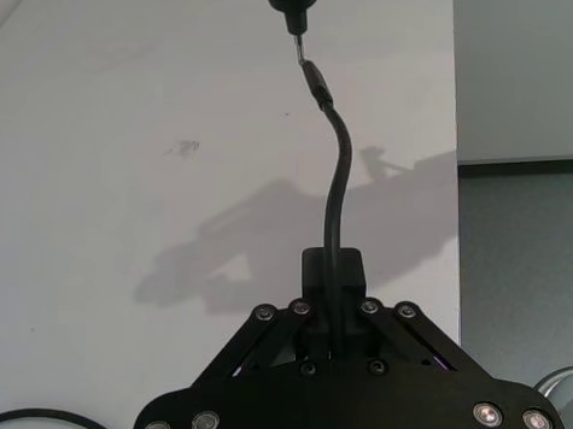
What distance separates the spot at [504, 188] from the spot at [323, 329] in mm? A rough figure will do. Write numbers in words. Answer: One thousand two hundred sixty-one millimetres
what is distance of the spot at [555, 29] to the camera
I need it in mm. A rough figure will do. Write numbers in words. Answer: Nine hundred forty-one millimetres
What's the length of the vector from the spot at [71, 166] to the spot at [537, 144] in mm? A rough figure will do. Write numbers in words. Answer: One thousand one hundred fifty-nine millimetres
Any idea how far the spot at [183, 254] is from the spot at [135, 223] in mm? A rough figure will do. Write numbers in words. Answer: Fifty-one millimetres
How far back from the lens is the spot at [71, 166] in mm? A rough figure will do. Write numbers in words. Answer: Three hundred ninety-five millimetres
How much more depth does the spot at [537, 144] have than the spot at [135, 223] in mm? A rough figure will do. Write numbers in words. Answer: Eight hundred fifty-three millimetres
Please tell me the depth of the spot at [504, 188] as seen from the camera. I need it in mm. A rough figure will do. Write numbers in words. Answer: One thousand two hundred fifty-six millimetres
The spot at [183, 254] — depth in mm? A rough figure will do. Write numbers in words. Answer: Three hundred twenty millimetres
